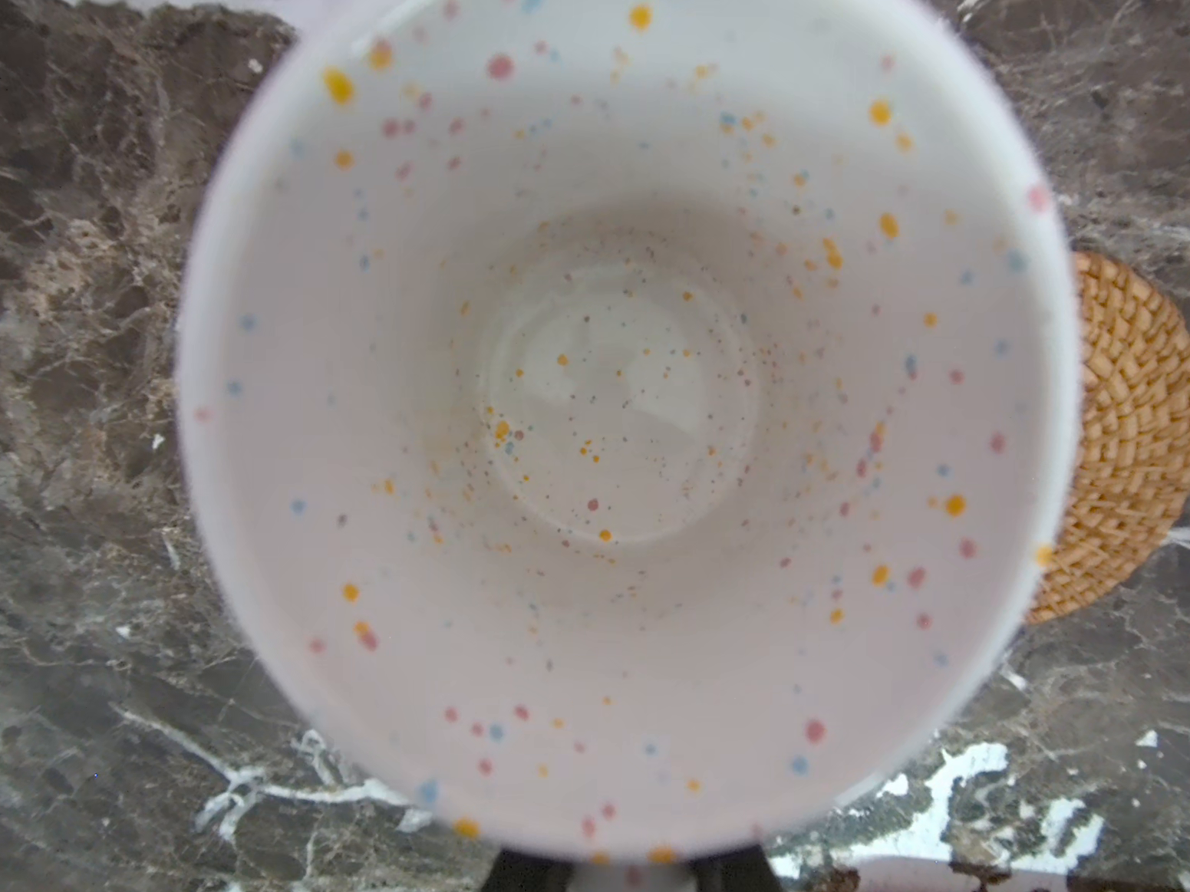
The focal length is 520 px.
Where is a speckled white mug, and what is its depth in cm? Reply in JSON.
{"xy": [628, 365], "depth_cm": 13.6}
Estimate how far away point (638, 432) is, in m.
0.139
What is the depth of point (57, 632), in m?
0.166
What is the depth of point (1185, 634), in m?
0.170
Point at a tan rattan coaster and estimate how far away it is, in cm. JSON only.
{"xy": [1145, 406], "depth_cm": 15.0}
